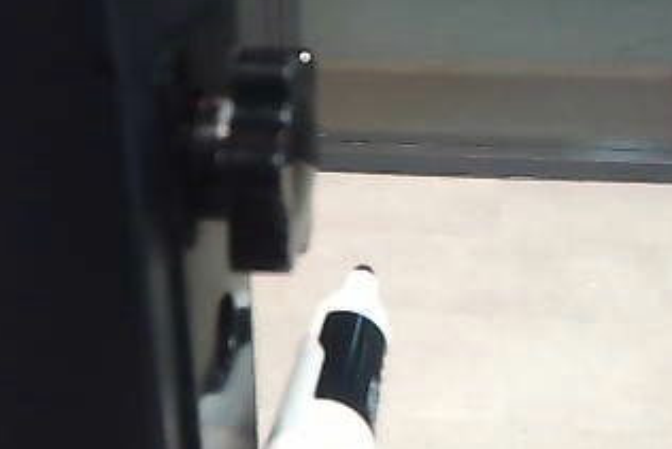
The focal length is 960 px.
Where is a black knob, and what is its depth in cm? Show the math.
Pixel: (254, 137)
Endpoints: (255, 47), (255, 269)
Size in pixels = 269 - 47 = 222 px
Physical size ~ 2.2 cm
Distance from the camera = focal length * physical size / size in pixels = 960 * 2.2 / 222 = 9.5 cm
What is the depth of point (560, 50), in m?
2.150
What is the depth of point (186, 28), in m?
0.089
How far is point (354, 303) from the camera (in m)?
0.169
